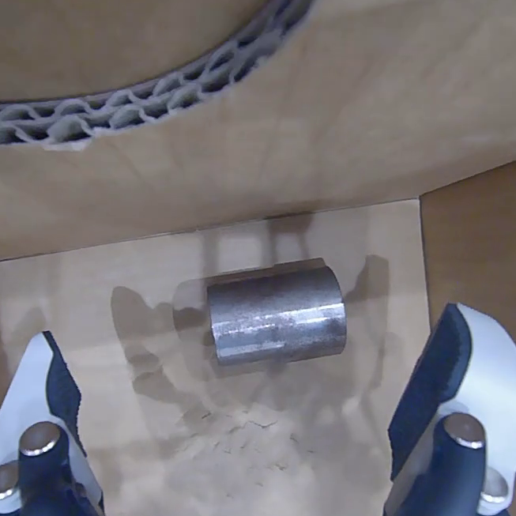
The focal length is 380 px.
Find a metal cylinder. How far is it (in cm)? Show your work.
Position in the image: (280, 312)
Endpoints: (211, 325), (343, 304)
Apparent size = sqrt((343 - 211)^2 + (325 - 304)^2) = 134 px
True size: about 5.1 cm
Depth = focal length * true size / apparent size = 380 * 5.1 / 134 = 14.5 cm
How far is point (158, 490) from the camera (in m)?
0.188
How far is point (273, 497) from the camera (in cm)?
19.2
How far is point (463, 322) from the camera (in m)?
0.091
